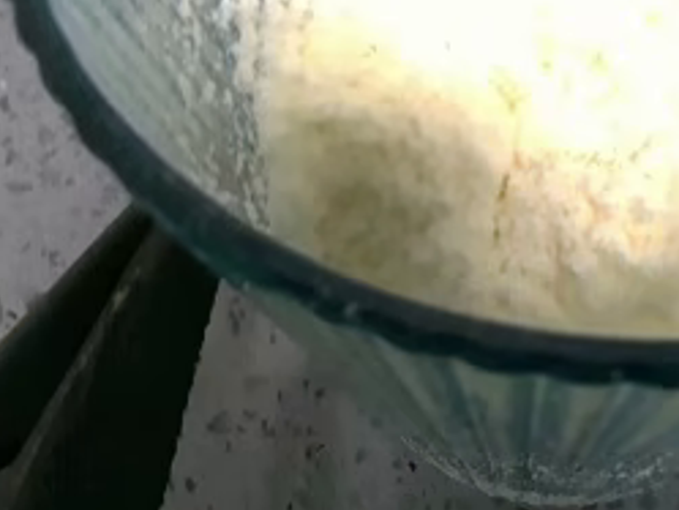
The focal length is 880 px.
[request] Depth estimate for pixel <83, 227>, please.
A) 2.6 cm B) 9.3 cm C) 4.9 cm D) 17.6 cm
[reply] D)
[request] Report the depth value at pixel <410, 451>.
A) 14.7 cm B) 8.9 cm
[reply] A)
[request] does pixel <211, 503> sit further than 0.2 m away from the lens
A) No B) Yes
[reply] A)
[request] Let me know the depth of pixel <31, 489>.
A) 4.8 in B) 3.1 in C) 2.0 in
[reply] B)
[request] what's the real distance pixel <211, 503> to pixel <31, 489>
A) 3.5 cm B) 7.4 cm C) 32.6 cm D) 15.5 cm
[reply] B)
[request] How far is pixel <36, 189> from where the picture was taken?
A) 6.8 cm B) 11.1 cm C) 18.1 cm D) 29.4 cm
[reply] C)
